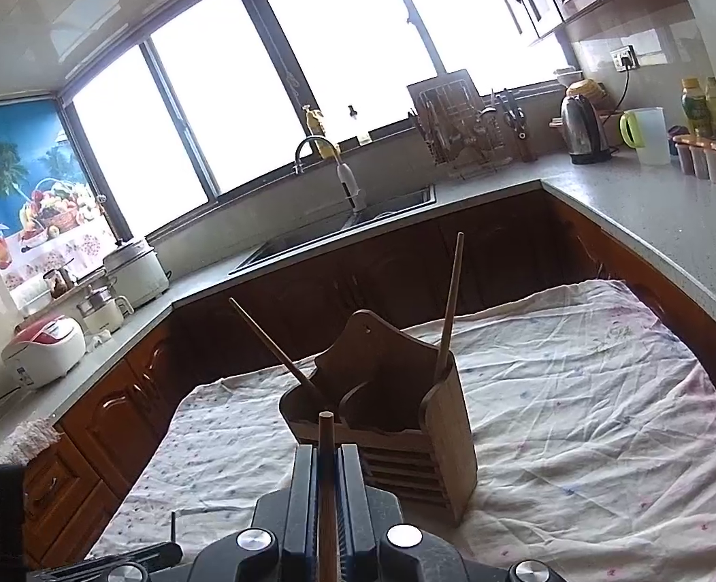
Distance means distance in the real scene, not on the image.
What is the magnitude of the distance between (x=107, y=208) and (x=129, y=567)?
8.728 ft

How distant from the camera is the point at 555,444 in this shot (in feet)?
1.178

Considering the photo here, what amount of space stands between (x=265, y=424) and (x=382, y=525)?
545 millimetres

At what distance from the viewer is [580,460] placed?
1.073 feet

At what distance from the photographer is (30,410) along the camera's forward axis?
1005mm

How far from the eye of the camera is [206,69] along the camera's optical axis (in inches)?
75.16

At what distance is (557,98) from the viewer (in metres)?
1.502

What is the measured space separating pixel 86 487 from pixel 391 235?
1226 millimetres

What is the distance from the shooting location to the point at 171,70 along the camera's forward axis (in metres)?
1.924

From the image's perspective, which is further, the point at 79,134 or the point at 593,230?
the point at 79,134

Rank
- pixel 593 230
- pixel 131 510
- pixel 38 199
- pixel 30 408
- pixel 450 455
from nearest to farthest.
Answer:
1. pixel 450 455
2. pixel 131 510
3. pixel 593 230
4. pixel 30 408
5. pixel 38 199

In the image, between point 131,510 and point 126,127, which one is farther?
point 126,127

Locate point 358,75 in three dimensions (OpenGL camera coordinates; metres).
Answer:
(0.021, 1.037, -1.822)

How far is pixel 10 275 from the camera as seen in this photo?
1.452 meters

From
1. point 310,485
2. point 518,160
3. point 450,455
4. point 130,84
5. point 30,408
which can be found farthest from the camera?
point 130,84

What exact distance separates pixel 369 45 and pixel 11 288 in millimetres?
2004

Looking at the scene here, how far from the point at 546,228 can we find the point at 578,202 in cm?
36.9

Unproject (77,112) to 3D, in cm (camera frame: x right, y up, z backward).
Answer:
(-168.7, 119.2, -202.2)

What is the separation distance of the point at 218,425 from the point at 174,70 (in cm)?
208.7

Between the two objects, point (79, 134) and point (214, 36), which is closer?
point (214, 36)

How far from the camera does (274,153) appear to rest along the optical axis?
2047mm

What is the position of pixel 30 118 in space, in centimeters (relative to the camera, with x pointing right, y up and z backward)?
(-181.5, 108.4, -171.7)

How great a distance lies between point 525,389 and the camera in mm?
453
